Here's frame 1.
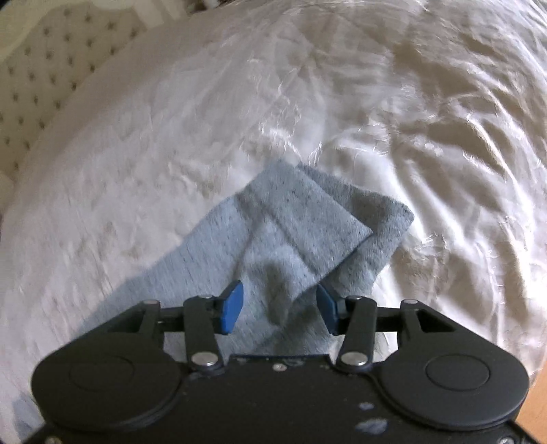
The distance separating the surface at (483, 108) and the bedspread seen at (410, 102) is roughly three inches.
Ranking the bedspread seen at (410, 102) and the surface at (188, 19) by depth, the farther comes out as the surface at (188, 19).
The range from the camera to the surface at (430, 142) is eight inches.
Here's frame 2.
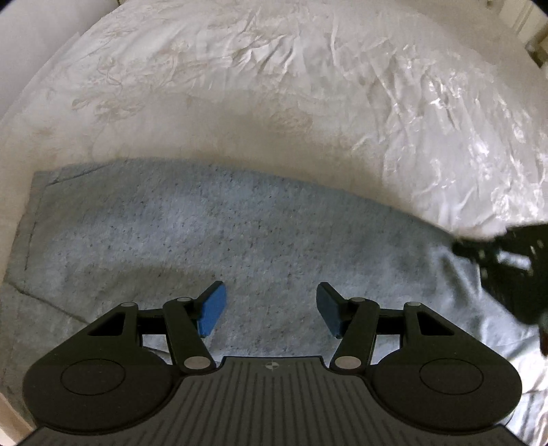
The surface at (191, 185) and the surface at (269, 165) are four inches apart.
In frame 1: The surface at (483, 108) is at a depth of seven inches.
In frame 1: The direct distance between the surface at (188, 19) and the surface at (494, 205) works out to fifty inches.
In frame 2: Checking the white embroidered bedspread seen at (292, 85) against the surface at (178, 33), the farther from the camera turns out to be the surface at (178, 33).
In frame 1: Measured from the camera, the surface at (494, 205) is six inches away.
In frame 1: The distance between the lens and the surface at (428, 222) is seven inches.
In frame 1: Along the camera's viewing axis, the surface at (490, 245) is six inches out.
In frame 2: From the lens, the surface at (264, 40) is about fourteen inches away.
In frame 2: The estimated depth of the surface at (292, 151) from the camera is eleven inches.
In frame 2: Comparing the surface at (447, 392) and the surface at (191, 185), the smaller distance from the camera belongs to the surface at (447, 392).
